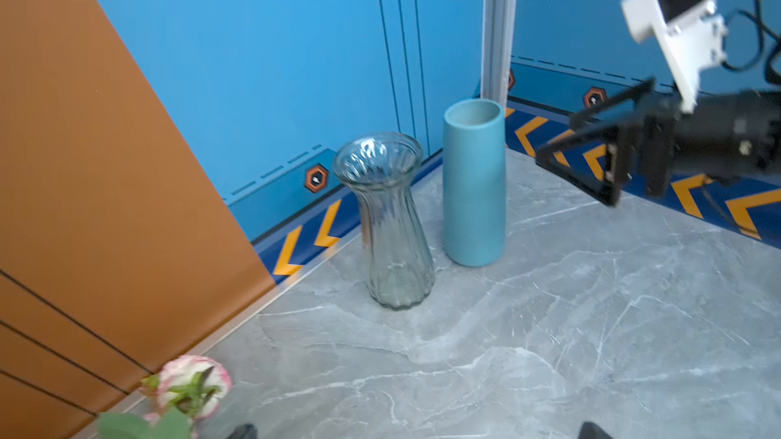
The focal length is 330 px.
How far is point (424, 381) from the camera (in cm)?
40.9
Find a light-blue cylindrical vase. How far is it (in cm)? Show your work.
Position in the image: (464, 181)
Opposite edges: (473, 99), (475, 266)
Apparent span = √((475 - 473)² + (266 - 99)²) = 167 px
True span ≈ 22.2 cm
Depth = focal length · true span / apparent span = 330 · 22.2 / 167 = 43.9 cm
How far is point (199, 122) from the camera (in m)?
0.39
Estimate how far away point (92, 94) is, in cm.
31.3
